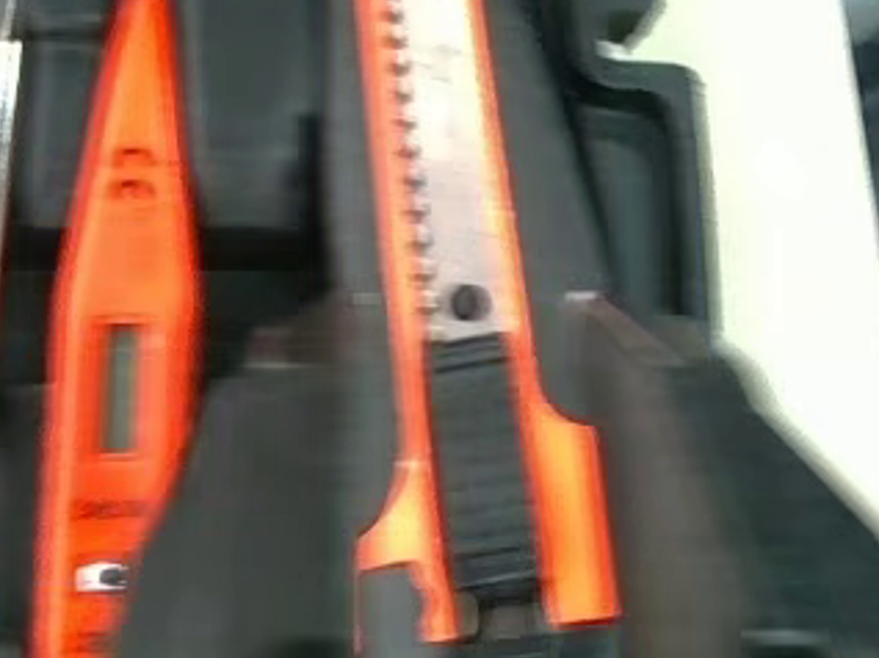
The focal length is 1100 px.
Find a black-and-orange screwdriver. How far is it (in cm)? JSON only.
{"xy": [125, 324], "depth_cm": 14.2}
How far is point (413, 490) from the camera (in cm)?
12.4
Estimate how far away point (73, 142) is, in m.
0.15
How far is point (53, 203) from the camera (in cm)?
15.2
